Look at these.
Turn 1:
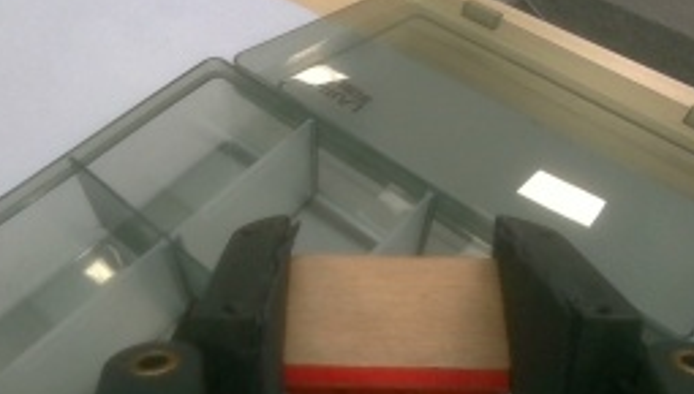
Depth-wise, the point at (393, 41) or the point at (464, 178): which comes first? The point at (464, 178).
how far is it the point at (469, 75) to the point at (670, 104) 3.6 in.
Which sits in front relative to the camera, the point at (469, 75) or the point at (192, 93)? The point at (192, 93).
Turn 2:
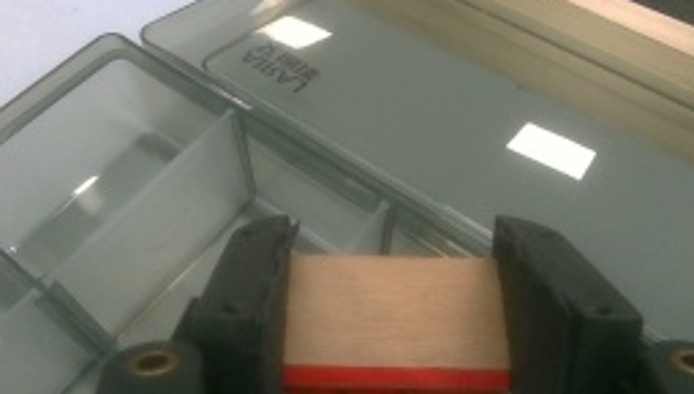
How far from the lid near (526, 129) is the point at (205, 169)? 4.4 in.
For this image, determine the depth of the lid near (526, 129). 8.1 in.
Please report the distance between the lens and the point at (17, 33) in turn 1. 11.3 in.
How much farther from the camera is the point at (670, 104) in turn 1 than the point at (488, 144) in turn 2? 2.8 in.
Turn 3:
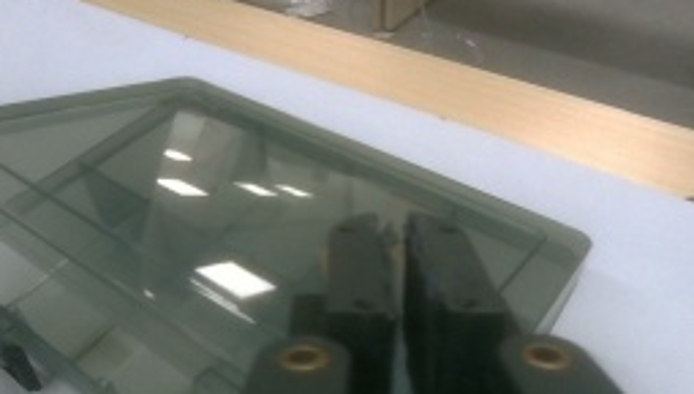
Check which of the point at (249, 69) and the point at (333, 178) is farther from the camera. The point at (249, 69).
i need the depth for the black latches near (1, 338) 7.8 in.
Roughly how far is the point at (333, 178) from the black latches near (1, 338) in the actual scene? 5.3 in.
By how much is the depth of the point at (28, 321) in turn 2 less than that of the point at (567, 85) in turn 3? 59.8 in.
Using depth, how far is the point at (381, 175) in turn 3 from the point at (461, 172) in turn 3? 3.3 in.
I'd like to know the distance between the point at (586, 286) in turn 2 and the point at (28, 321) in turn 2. 4.5 in.
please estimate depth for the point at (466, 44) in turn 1 11.5 in.
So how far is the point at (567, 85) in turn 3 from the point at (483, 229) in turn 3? 61.7 in.
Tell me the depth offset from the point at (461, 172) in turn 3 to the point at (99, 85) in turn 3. 2.7 in.
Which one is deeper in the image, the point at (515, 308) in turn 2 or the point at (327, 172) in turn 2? The point at (327, 172) in turn 2.
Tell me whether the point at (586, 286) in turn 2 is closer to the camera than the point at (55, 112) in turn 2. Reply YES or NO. YES.
